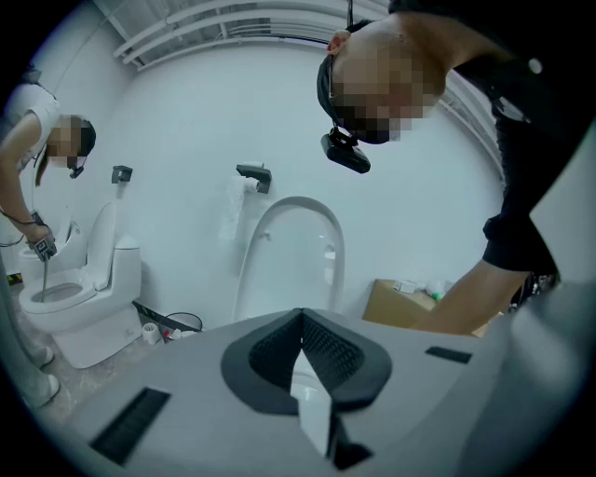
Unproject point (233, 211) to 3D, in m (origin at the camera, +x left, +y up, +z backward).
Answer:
(0.291, 0.124, -0.577)

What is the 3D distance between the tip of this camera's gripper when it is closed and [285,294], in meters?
0.429

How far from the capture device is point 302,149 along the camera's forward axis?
0.698 metres

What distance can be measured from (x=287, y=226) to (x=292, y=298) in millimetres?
274

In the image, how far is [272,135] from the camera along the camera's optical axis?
0.680m

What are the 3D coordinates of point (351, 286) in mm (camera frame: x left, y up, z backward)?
(-301, -274, -761)

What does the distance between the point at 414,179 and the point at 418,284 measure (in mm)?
705

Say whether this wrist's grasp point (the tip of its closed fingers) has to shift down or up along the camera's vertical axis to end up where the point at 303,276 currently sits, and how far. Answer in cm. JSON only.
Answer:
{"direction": "down", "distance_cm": 8.7}

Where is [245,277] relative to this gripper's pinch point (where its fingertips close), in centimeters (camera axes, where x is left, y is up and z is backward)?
(20.2, -8.3, -36.7)

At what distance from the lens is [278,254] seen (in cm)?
51.0

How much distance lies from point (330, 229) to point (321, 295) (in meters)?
0.264

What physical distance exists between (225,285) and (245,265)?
0.343 metres

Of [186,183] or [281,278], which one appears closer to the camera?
[281,278]

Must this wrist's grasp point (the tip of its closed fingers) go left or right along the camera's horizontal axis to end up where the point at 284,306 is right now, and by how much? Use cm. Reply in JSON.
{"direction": "left", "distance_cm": 6.5}

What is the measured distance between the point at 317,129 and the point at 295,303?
920 mm

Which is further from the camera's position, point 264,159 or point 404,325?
point 264,159

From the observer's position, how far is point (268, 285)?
0.495 m

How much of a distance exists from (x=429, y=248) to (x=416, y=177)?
20.22 inches

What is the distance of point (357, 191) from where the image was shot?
0.735 meters

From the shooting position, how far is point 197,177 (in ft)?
2.161

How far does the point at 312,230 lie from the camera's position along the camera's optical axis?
54.1 cm

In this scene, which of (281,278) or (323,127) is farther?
(323,127)

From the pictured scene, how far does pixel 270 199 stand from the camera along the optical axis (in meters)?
0.702

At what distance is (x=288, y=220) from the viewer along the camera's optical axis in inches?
20.76

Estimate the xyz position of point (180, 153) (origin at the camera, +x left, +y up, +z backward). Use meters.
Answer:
(0.743, 0.538, -0.635)
